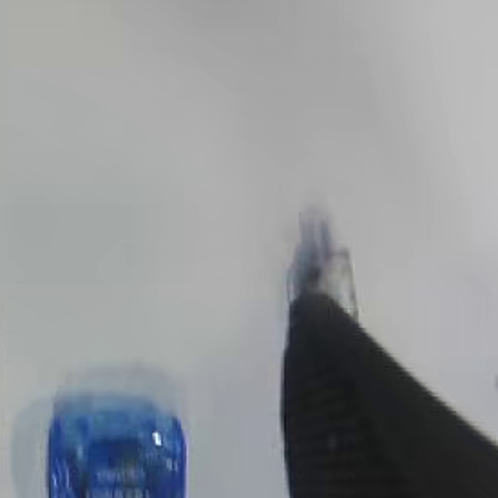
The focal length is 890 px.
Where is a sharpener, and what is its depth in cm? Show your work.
Position in the image: (120, 480)
Opposite edges: (46, 480), (185, 480)
Span in the image = 185 - 46 = 139 px
Actual span ≈ 3.7 cm
Depth = focal length · actual span / span in the image = 890 · 3.7 / 139 = 23.7 cm
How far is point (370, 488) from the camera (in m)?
0.09
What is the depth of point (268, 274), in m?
0.25
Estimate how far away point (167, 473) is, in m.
0.23
